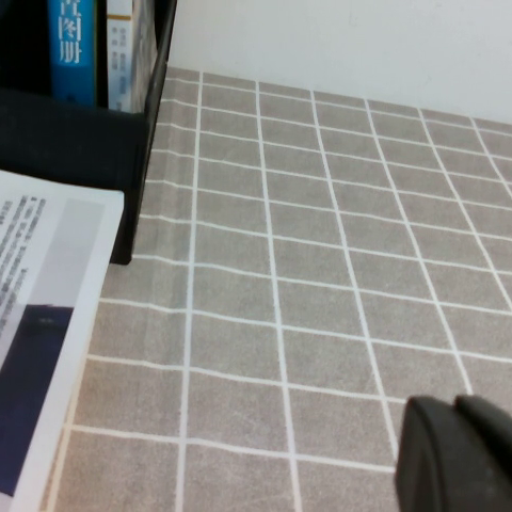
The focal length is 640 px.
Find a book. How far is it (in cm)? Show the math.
Pixel: (72, 16)
Opposite edges: (50, 52), (95, 52)
Size in the image = 95 - 50 = 45 px
Physical size: about 2.3 cm
Distance = focal length * physical size / size in the image = 640 * 2.3 / 45 = 32.7 cm
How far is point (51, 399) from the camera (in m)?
0.23
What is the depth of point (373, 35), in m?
0.55
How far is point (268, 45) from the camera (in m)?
0.56
